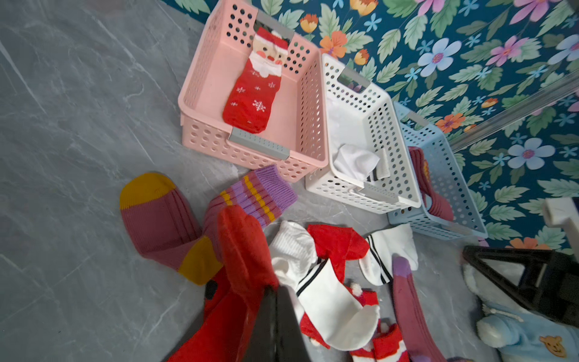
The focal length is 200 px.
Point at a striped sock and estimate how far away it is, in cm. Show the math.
Location: (161, 225)
Edge pixels: (134, 179), (196, 283)
Size in pixels = √((196 − 134)² + (283 − 179)²) = 121 px
True size ≈ 13.7 cm
Depth = focal length × true size / size in pixels = 200 × 13.7 / 121 = 22.6 cm
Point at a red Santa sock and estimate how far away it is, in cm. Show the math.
Location: (248, 106)
Edge pixels: (241, 74), (279, 89)
Size in pixels = √((279 − 241)² + (89 − 74)²) = 41 px
True size ≈ 8.1 cm
Depth = focal length × true size / size in pixels = 200 × 8.1 / 41 = 39.5 cm
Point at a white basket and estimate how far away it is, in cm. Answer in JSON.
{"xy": [368, 127], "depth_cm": 53.5}
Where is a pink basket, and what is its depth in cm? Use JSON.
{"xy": [294, 131], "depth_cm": 41.5}
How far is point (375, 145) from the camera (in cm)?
50.4
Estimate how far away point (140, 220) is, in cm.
23.1
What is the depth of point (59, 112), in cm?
24.2
